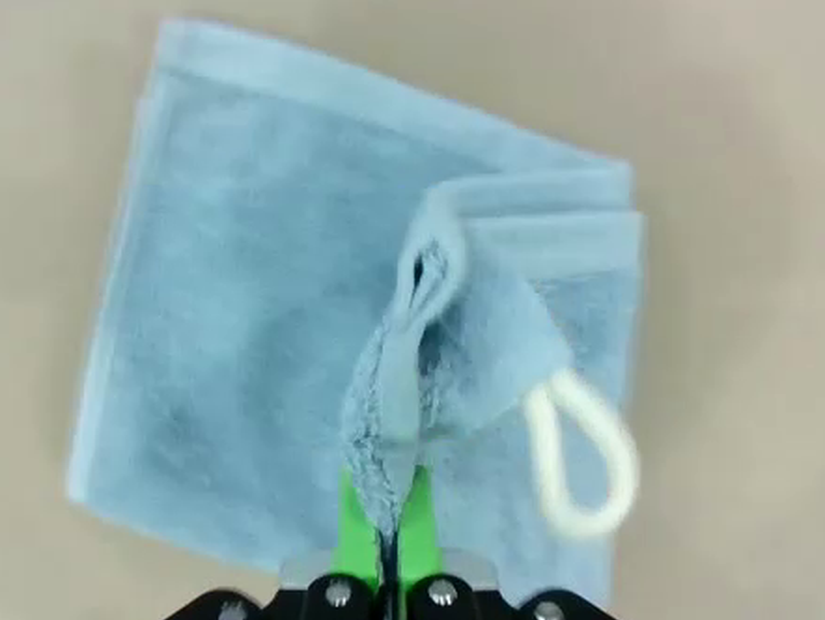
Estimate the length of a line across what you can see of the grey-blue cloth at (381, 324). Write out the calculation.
True size ~ 19.7 cm
Edges: (109, 269), (625, 375)
Apparent size = sqrt((625 - 109)**2 + (375 - 269)**2) = 527 px
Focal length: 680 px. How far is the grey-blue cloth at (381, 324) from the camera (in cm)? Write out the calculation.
Depth = focal length * true size / apparent size = 680 * 19.7 / 527 = 25.4 cm
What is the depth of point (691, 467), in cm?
25.7
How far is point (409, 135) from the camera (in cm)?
23.2
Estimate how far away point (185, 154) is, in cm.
23.0
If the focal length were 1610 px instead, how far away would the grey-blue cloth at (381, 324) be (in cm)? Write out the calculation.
Depth = focal length * true size / apparent size = 1610 * 19.7 / 527 = 60.2 cm
